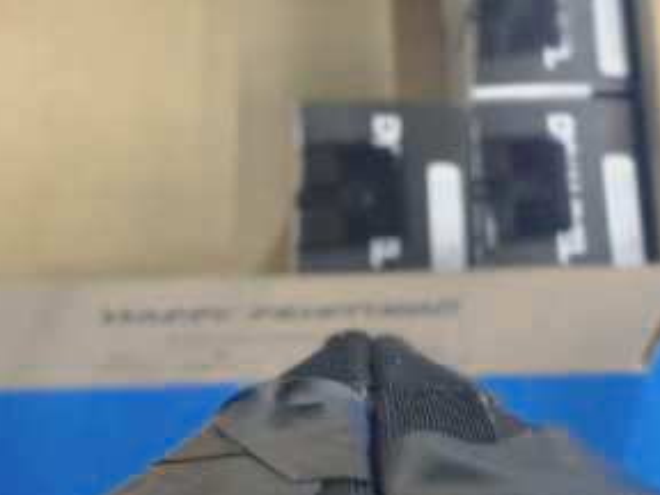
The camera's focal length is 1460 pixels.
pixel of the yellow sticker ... no yellow sticker visible
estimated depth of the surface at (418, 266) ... 40 cm
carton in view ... yes
